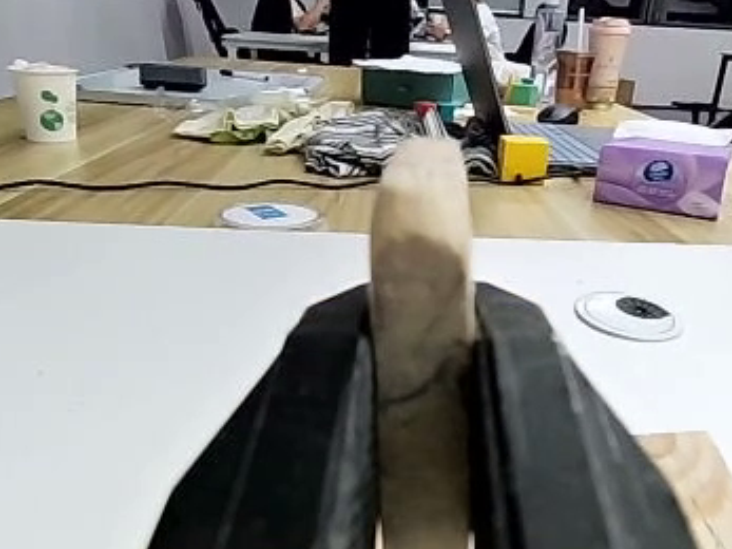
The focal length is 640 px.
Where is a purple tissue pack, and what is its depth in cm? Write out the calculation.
Location: (663, 176)
Edge pixels: (658, 209), (668, 142)
Span in pixels = √((668 - 658)² + (209 - 142)²) = 68 px
Actual span ≈ 5.6 cm
Depth = focal length × actual span / span in pixels = 640 × 5.6 / 68 = 52.7 cm
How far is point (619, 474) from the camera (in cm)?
6.0
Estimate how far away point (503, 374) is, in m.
0.069
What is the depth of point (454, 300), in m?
0.071
